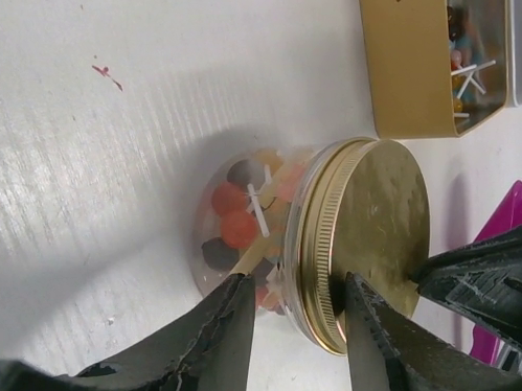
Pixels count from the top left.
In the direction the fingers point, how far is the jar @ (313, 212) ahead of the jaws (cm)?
1.2
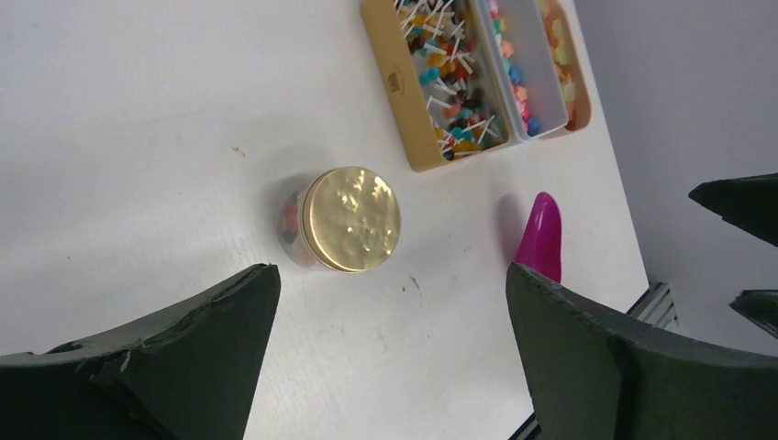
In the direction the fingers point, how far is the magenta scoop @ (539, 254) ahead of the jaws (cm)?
19.9
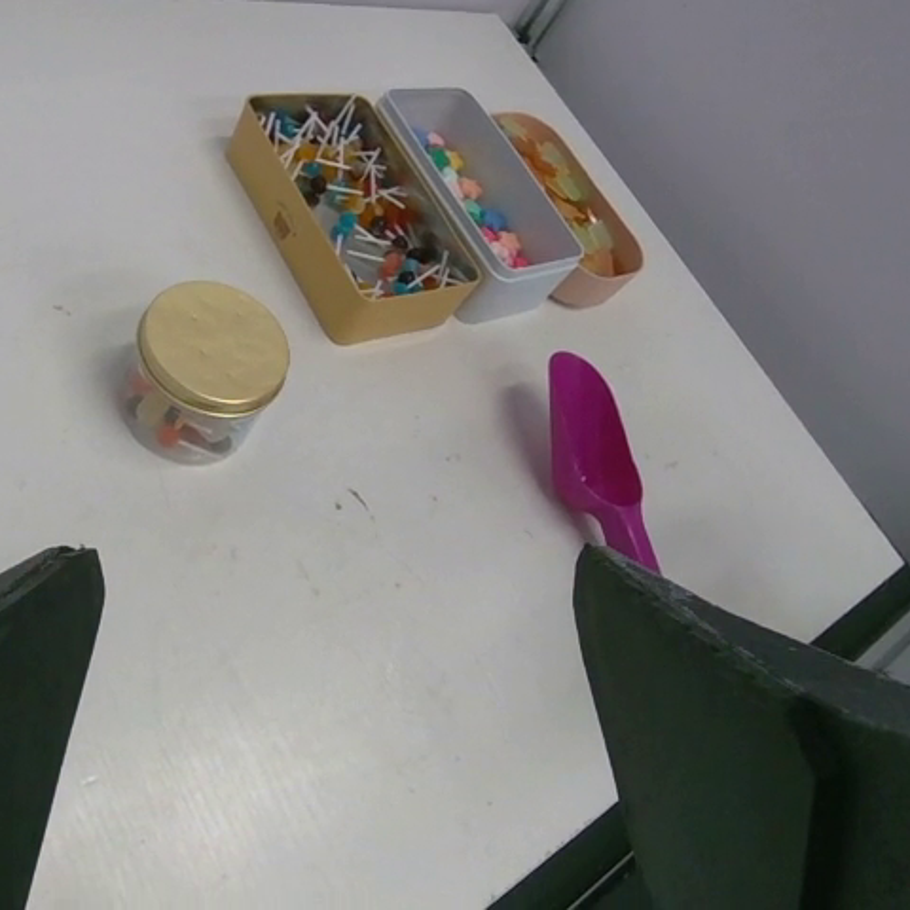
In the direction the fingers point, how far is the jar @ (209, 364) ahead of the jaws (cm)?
23.9
